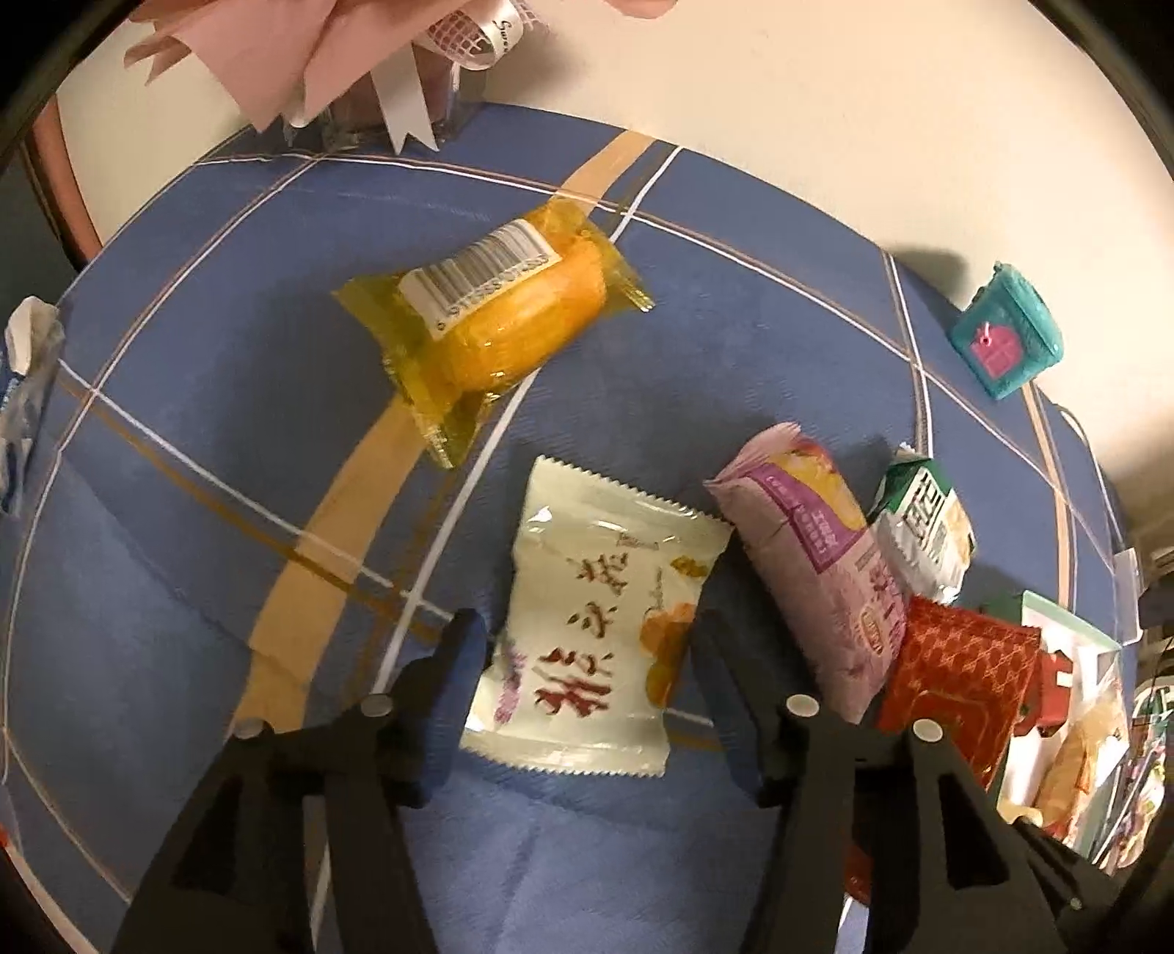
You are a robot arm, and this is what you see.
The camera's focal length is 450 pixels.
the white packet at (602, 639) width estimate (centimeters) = 4.8
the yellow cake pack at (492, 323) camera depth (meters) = 0.128
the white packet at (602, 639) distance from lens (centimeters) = 11.2
